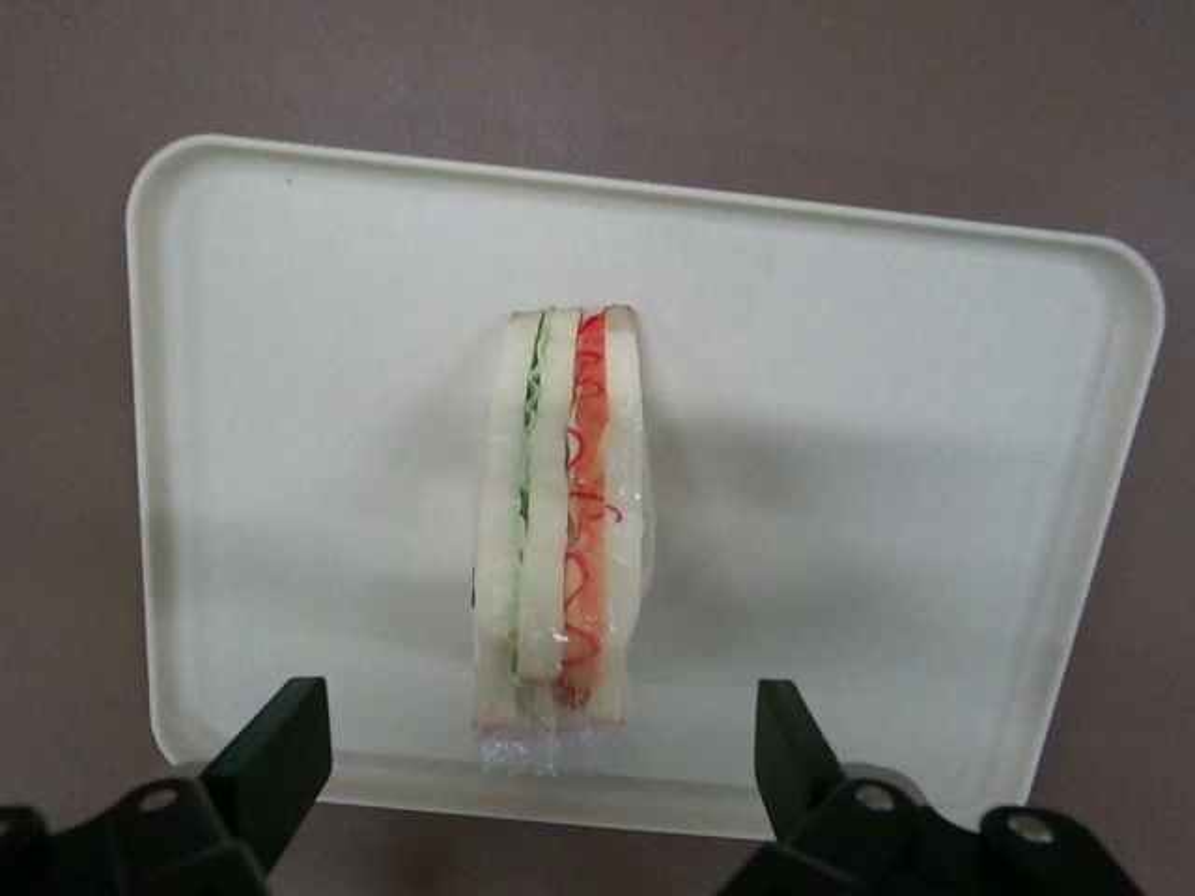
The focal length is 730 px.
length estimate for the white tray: 39 cm.
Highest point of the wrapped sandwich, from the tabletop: 8 cm.
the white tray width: 27 cm.
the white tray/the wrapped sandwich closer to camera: The wrapped sandwich.
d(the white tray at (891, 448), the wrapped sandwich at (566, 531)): 14 cm.
